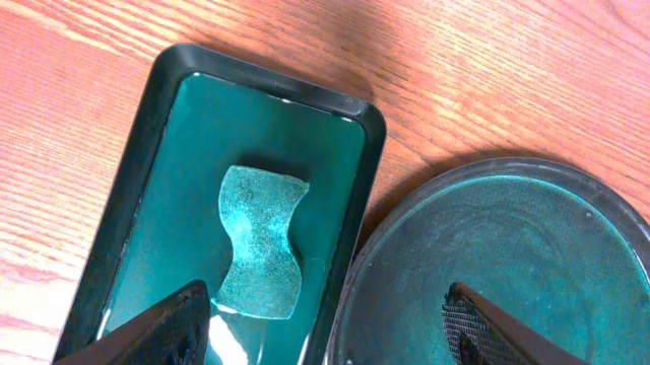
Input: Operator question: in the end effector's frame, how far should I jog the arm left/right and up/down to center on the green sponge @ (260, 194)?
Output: Left by 51 millimeters; down by 48 millimeters
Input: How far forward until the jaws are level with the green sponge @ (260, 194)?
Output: Around 155 millimeters
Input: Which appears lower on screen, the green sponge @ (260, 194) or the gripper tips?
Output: The gripper tips
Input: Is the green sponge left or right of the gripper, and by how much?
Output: Left by 51 millimeters
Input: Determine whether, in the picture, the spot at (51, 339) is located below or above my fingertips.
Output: Below
